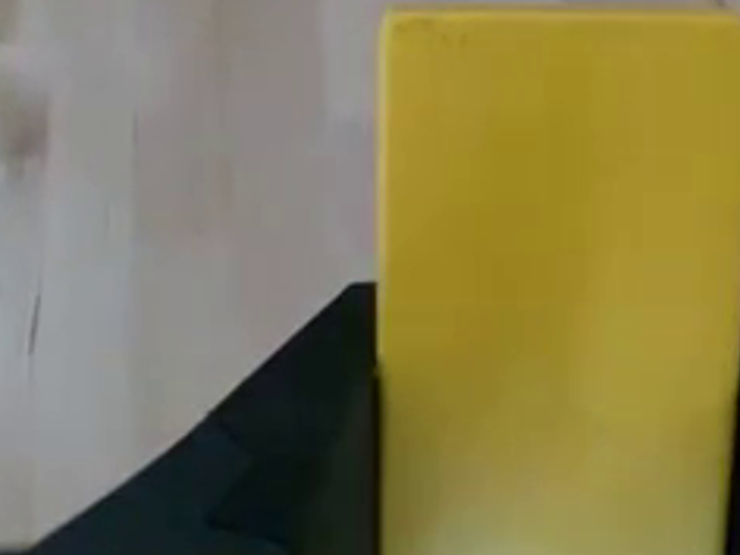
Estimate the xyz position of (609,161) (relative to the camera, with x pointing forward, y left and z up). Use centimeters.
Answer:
(8.8, -2.1, 1.0)

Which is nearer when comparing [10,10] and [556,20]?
[556,20]

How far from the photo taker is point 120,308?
405 mm

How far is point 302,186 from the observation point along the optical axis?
37.9 centimetres

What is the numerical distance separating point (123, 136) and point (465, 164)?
1.198 feet

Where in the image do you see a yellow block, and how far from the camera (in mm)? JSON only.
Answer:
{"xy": [569, 324], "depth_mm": 92}

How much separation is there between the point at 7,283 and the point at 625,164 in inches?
15.54

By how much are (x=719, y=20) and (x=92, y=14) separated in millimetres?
429

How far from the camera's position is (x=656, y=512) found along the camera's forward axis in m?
0.094

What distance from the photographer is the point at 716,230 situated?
88 mm

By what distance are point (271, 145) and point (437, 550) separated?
0.308 metres

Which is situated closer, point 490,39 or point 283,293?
point 490,39

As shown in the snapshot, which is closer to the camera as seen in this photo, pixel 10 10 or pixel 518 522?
pixel 518 522

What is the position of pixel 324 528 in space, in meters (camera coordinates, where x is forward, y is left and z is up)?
(0.070, 0.003, -0.016)

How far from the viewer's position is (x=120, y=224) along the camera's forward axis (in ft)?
1.377

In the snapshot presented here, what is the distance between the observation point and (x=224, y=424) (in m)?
0.076

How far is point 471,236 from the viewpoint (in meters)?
0.092

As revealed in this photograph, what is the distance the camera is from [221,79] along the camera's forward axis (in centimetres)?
41.7
